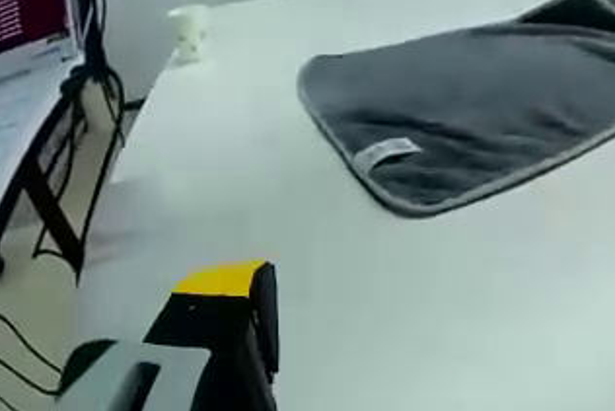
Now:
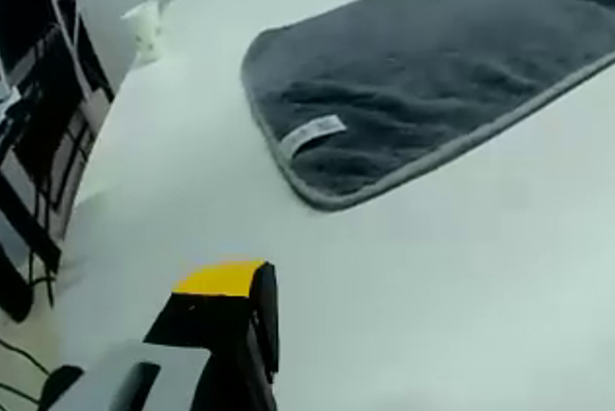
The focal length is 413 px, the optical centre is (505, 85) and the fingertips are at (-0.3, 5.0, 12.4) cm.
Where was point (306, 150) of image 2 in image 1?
[385, 165]
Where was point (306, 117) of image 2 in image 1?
[379, 136]
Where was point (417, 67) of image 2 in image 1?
[481, 105]
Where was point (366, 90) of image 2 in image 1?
[436, 120]
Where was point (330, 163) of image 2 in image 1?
[412, 177]
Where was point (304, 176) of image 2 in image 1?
[386, 186]
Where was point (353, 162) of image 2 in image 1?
[435, 178]
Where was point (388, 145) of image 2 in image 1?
[464, 167]
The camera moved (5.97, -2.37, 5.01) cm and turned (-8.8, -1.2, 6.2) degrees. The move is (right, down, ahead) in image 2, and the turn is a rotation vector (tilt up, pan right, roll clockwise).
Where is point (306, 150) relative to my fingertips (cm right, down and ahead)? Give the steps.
In image 1: (385, 165)
Lens distortion: too large to triangulate
Depth ≈ 27.0 cm
Right of the camera ≈ -14.3 cm
Down from the camera ≈ 4.7 cm
From the fingertips = (right, down, depth) - fingertips = (-14.3, 4.7, 27.0) - (-0.3, 5.0, 12.4) = (-14.0, -0.3, 14.6) cm
Is that point where the fingertips would close? no
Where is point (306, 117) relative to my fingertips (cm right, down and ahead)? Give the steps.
In image 1: (379, 136)
Lens distortion: too large to triangulate
Depth ≈ 30.3 cm
Right of the camera ≈ -15.9 cm
Down from the camera ≈ 2.6 cm
From the fingertips = (right, down, depth) - fingertips = (-15.9, 2.6, 30.3) - (-0.3, 5.0, 12.4) = (-15.6, -2.4, 17.9) cm
Is that point where the fingertips would close? no
